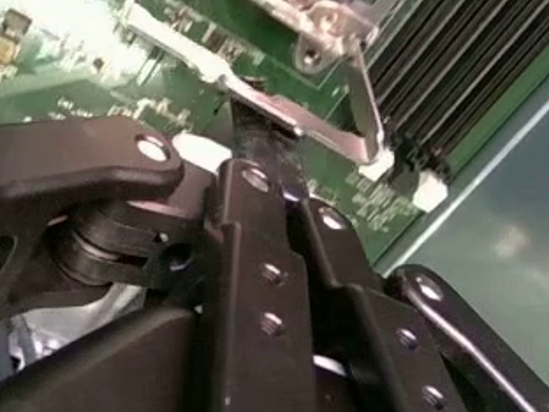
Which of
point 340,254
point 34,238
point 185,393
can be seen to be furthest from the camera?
point 340,254

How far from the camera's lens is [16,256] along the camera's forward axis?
9.7 centimetres

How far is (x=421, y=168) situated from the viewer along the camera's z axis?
8.41 inches

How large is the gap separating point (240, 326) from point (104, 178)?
0.036 m

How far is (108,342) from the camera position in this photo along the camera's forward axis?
3.03 inches

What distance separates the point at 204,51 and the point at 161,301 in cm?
10.3

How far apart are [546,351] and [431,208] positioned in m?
0.055

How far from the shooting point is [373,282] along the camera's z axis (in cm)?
11.9

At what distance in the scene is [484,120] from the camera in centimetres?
21.7

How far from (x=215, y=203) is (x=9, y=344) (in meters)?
0.099

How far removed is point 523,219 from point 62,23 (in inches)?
5.45

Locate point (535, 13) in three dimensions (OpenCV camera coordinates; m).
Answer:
(0.072, -0.054, 0.201)

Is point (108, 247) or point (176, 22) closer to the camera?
point (108, 247)

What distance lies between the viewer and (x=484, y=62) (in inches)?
8.12

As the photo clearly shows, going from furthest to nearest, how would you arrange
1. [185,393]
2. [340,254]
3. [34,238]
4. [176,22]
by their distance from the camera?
[176,22] → [340,254] → [34,238] → [185,393]

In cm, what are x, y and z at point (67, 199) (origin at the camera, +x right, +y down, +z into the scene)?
(-3.0, -0.1, 9.8)

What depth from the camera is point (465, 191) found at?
0.734ft

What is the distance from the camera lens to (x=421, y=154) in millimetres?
210

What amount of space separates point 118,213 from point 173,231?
0.010 meters

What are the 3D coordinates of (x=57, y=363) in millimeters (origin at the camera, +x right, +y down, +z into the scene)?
(-22, 16, 71)

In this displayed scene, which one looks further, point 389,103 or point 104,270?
point 389,103

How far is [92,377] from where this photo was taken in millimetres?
70
